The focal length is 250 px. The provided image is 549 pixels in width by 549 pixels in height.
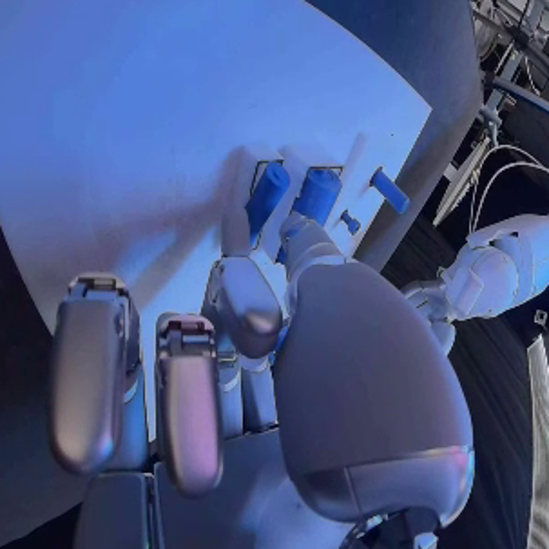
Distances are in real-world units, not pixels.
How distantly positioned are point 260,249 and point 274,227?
0.018 m

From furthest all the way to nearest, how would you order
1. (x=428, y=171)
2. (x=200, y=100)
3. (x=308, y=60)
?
(x=428, y=171) > (x=308, y=60) > (x=200, y=100)

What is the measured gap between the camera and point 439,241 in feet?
6.442

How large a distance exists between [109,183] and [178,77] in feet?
0.139

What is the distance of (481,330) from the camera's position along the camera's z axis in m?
1.550

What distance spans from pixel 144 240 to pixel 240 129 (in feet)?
0.208

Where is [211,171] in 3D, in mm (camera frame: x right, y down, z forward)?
(-31, -41, 114)

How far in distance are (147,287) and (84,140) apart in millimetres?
77

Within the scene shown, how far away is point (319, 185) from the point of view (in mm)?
139

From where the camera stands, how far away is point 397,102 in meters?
0.191

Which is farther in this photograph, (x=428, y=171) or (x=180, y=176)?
(x=428, y=171)

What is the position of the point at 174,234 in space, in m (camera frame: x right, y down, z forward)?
(-0.052, -0.017, 0.122)

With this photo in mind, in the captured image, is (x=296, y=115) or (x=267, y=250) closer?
(x=296, y=115)

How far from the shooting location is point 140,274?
0.392ft

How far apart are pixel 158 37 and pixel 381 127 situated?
197 millimetres

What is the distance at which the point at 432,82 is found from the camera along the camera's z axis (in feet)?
0.712

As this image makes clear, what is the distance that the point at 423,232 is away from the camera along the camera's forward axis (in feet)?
6.508

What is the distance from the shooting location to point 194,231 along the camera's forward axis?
13.0cm

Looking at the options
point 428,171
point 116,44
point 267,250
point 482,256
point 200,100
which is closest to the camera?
point 116,44

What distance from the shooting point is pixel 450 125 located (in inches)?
14.55

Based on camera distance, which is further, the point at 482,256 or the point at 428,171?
the point at 428,171

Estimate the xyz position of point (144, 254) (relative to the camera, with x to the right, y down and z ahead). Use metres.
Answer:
(-0.066, -0.009, 0.114)

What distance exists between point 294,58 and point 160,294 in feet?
0.423
